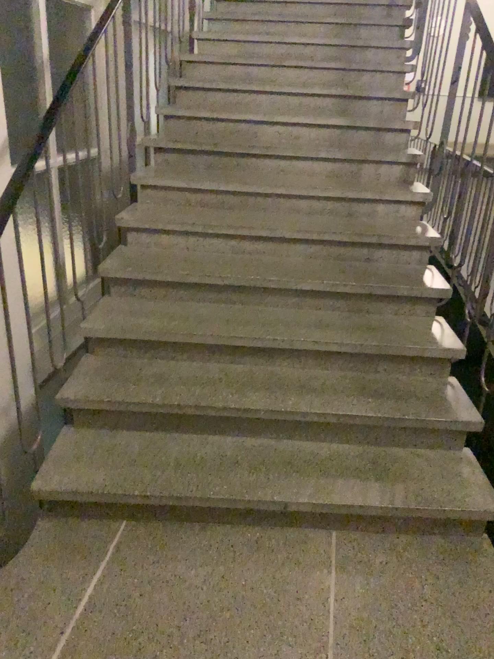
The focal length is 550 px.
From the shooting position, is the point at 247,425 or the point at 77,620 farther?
the point at 247,425

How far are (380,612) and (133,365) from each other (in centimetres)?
127

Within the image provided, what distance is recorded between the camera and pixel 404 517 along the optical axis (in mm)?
1916

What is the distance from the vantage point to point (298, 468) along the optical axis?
200 centimetres

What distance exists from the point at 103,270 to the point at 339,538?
1.57 meters

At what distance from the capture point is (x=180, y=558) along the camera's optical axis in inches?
69.9

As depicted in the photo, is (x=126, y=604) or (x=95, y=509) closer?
(x=126, y=604)

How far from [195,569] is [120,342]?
105 centimetres

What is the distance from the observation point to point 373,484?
6.39ft

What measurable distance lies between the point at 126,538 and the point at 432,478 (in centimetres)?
110

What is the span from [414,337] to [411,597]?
1.05 meters

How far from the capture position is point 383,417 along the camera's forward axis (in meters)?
2.13

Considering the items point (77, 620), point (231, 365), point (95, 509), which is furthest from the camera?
point (231, 365)

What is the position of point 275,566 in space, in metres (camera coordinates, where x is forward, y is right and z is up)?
(1.76, 0.09, -0.79)

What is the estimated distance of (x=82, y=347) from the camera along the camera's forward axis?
2398mm

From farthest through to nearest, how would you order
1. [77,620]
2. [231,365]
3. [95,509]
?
[231,365] > [95,509] > [77,620]

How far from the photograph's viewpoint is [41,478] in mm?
1896

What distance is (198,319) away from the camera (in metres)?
2.37

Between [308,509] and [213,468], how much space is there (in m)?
0.37

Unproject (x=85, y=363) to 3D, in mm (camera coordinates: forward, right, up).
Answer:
(2303, -678, -171)

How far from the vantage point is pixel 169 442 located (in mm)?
2100

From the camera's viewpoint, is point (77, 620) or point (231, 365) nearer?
point (77, 620)

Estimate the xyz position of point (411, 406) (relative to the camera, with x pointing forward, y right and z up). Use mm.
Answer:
(2166, 655, -334)
